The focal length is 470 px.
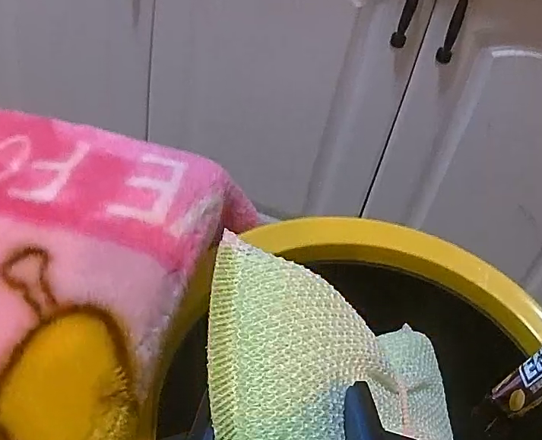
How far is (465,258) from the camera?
0.29 meters

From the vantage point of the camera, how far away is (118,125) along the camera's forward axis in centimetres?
80.6

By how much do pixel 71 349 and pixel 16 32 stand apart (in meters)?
0.84

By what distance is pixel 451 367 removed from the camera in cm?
30.3

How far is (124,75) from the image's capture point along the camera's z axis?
2.427 feet

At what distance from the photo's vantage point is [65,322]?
0.15 metres

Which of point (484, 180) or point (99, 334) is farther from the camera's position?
point (484, 180)

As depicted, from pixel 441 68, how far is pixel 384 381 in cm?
54.3

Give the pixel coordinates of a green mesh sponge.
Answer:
[289, 387]

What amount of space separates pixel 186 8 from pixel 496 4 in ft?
1.40

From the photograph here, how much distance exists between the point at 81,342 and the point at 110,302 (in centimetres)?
2.1

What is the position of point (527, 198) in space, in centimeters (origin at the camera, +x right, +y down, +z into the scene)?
(38.3, -4.4, 63.2)

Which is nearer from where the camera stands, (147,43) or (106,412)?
(106,412)

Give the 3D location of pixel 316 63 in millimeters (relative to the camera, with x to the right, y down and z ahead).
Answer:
(62, -221, 632)

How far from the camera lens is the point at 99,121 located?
814mm

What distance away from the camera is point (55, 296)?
15.9 cm

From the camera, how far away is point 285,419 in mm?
104

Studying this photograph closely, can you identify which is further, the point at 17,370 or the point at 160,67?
the point at 160,67
